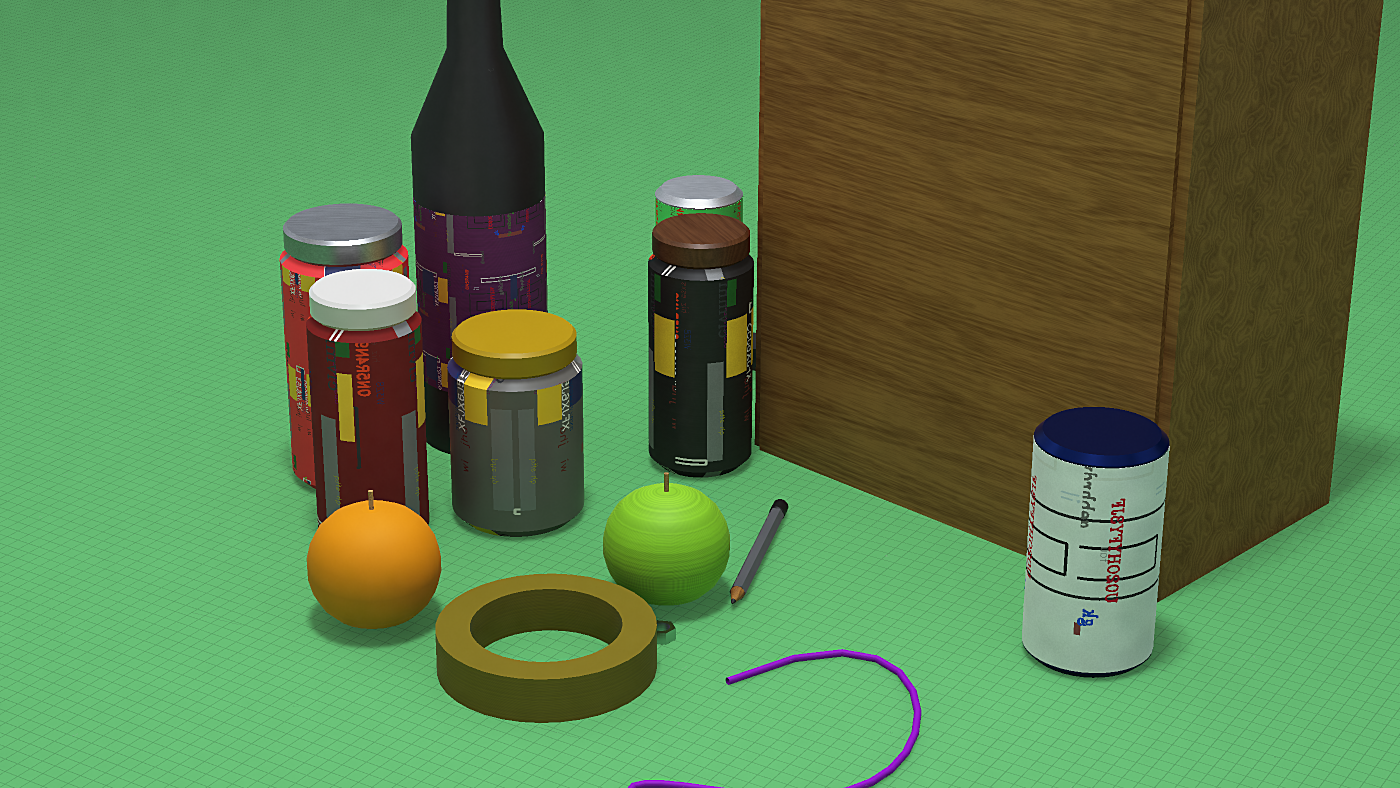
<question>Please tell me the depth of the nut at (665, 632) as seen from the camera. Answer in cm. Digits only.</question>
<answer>136</answer>
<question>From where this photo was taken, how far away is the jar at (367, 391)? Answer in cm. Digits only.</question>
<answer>142</answer>
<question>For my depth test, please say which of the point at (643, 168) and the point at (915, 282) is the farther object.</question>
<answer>point at (643, 168)</answer>
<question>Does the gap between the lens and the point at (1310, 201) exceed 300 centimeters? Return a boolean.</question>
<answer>False</answer>
